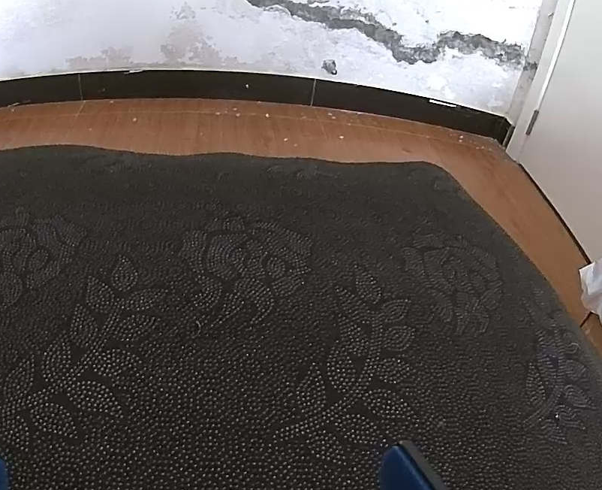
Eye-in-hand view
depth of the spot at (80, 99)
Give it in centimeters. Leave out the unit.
141.4
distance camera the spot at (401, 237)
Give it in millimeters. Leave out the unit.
371
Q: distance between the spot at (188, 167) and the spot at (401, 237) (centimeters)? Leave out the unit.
18.8
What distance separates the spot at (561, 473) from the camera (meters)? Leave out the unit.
0.236
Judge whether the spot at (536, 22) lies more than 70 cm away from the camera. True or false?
true
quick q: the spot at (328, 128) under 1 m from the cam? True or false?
false
